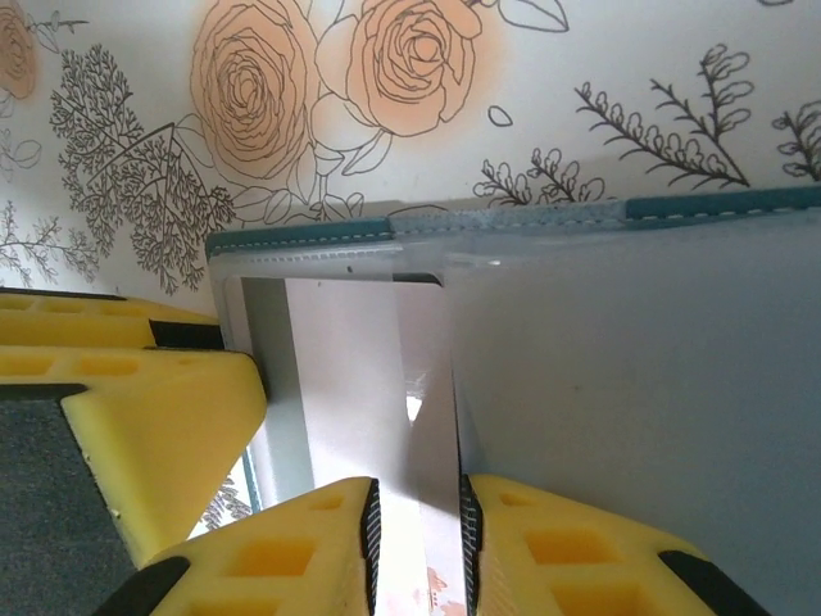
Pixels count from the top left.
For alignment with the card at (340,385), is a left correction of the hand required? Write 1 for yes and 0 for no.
1
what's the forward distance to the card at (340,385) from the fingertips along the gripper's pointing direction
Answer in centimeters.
Approx. 1.5cm.
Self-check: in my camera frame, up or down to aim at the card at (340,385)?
Up.
